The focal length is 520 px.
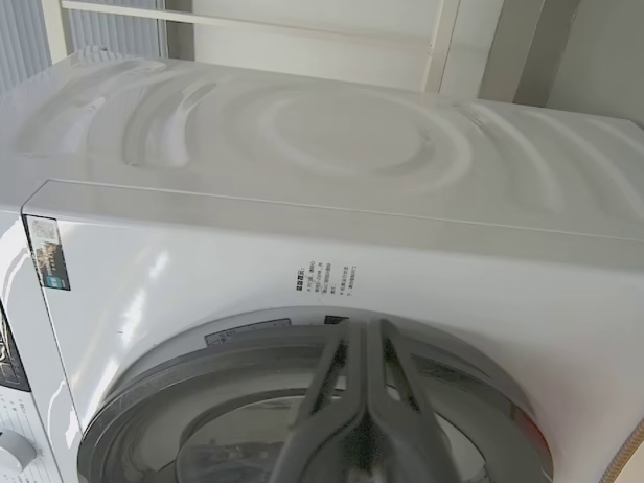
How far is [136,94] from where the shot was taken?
64.4cm

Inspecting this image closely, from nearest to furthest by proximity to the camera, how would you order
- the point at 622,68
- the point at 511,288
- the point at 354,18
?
the point at 511,288 < the point at 622,68 < the point at 354,18

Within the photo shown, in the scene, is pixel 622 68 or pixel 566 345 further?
pixel 622 68

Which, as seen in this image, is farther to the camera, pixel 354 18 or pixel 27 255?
pixel 354 18

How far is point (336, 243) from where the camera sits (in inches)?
16.00

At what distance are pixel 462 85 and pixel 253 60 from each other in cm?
52.5

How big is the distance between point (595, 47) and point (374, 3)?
20.37 inches

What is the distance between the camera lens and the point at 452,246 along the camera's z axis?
1.355 feet

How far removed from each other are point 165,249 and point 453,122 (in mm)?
434

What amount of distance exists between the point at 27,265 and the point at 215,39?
1.02 meters

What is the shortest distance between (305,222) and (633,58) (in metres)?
0.72

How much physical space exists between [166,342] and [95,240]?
10.6 cm

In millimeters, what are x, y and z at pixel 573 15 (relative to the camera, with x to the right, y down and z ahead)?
(504, -453, 1052)

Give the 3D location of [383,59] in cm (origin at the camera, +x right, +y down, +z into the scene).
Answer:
(15.2, -44.9, 132.1)

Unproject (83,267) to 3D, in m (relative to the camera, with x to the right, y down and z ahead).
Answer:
(-0.191, 0.021, 0.425)

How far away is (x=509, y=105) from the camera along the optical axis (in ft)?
2.63

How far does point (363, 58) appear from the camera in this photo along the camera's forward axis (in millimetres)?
1319

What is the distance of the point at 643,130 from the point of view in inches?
30.48

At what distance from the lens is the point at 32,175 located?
17.81 inches

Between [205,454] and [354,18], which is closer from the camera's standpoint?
[205,454]

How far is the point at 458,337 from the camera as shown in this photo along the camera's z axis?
44.4 cm

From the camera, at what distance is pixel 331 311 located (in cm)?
43.1

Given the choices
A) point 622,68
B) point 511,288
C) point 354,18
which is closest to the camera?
point 511,288
